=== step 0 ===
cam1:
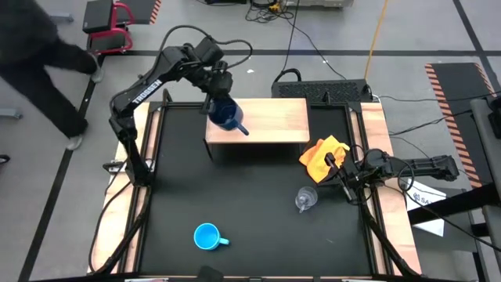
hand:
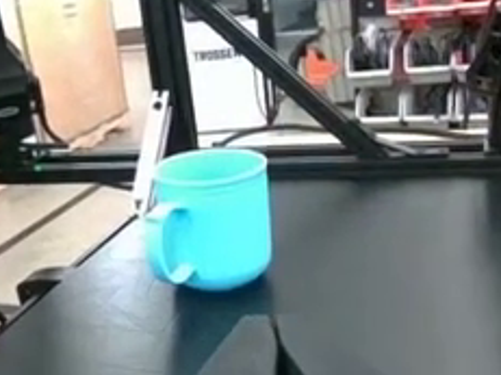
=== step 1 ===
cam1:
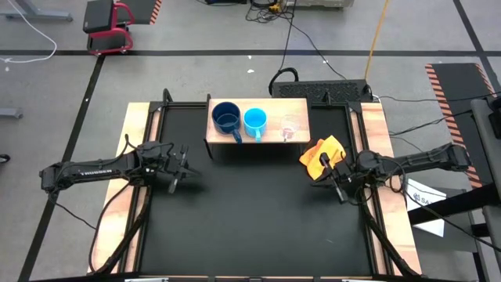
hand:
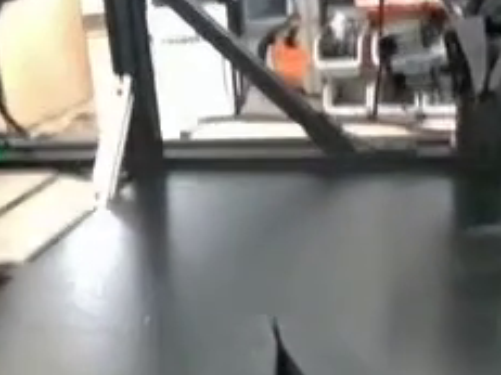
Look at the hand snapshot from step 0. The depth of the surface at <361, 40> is 2.523m.
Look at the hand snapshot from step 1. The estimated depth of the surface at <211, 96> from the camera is 3.803m.
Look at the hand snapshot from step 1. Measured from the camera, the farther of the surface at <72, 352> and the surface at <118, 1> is the surface at <118, 1>.
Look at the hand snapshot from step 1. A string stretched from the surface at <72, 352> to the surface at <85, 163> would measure 0.425m.
